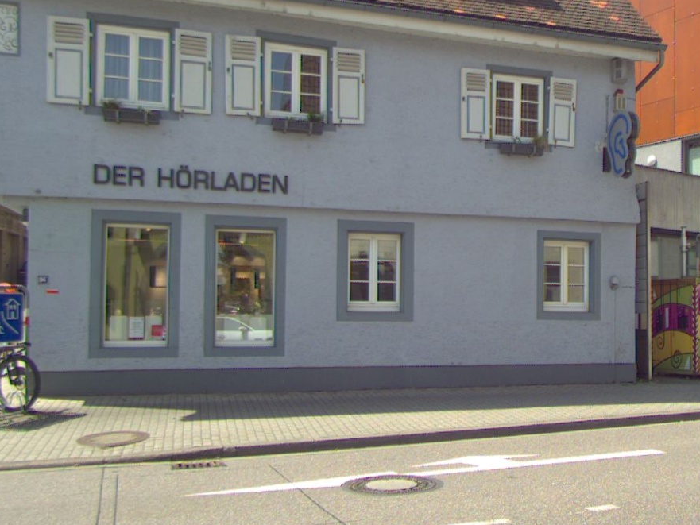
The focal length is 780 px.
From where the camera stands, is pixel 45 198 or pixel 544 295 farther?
pixel 544 295

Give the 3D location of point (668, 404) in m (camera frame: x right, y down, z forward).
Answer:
(4.61, 1.98, 10.81)

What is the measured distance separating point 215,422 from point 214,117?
15.3 ft

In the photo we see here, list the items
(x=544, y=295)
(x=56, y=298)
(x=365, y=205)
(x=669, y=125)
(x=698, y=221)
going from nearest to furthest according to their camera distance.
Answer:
(x=56, y=298)
(x=365, y=205)
(x=544, y=295)
(x=698, y=221)
(x=669, y=125)

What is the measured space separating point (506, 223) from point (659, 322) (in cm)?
435

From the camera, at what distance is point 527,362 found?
513 inches

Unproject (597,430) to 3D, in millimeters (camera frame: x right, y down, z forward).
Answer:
(3088, 2021, 9433)

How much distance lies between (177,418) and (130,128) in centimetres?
435

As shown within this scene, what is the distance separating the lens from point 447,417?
9.83 meters

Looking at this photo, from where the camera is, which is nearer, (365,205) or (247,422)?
(247,422)

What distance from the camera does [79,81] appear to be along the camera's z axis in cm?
1172

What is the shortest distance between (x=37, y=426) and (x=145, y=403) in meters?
1.50

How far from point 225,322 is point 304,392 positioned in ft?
5.47

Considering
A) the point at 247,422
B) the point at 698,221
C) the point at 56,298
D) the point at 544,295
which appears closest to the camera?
the point at 247,422

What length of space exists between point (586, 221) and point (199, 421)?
7.44m

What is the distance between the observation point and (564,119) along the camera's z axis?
518 inches

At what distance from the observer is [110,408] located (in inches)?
414

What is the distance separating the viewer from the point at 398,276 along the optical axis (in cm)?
1284

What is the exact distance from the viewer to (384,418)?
32.1 ft

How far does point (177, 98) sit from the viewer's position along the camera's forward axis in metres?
12.0

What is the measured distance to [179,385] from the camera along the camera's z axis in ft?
39.2

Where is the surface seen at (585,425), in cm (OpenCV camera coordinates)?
(309, 205, 990)

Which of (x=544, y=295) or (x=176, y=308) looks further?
(x=544, y=295)
